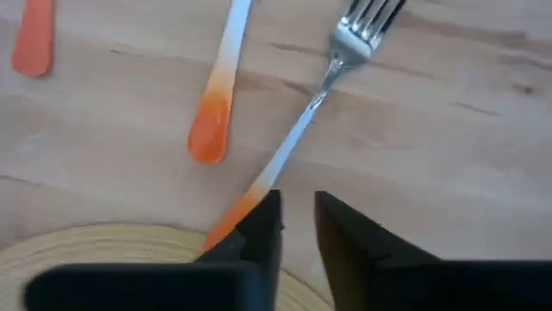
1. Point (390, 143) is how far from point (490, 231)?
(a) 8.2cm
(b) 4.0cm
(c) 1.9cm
a
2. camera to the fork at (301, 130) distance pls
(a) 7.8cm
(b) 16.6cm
b
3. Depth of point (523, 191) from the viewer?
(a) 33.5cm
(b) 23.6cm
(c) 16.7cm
c
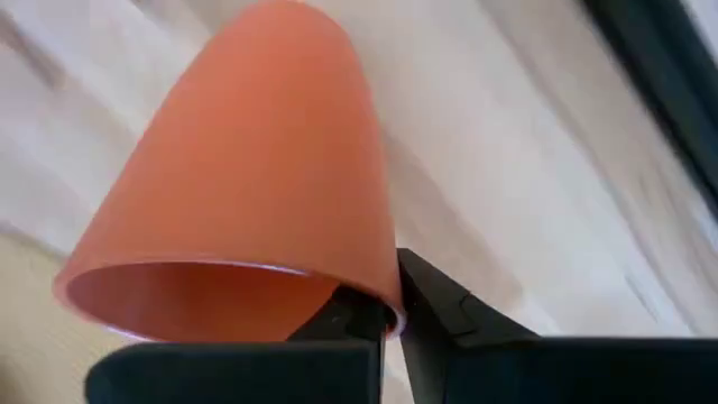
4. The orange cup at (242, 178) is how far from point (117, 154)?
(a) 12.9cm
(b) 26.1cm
a
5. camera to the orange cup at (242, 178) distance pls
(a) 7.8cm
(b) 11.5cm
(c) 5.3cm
a
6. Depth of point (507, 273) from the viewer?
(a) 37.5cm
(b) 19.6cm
b
